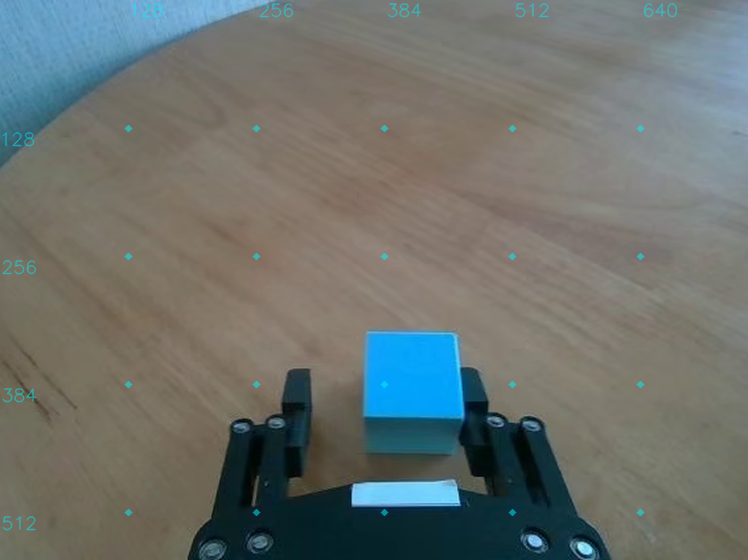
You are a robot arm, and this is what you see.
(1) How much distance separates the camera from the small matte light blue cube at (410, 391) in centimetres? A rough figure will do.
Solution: 16 cm.
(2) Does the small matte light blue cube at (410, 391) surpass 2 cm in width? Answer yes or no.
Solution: Yes.
